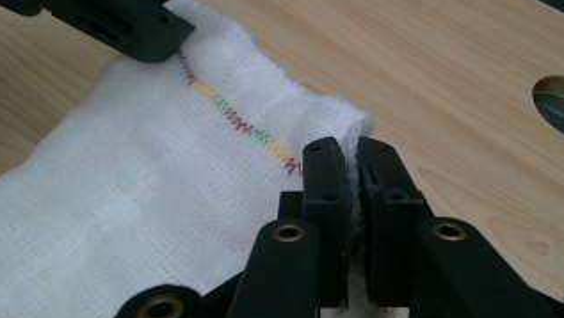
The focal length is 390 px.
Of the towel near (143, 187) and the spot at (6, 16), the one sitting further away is the spot at (6, 16).
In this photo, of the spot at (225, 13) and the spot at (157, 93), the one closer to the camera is the spot at (157, 93).
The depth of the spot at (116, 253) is 12.5 cm.
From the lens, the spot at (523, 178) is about 18.3 cm away.
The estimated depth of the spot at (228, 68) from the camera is 13.8 cm.
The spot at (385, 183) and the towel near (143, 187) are 8.9 cm apart.
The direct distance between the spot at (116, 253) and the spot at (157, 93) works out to 5.8 cm.
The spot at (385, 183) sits 7.8 cm from the camera.
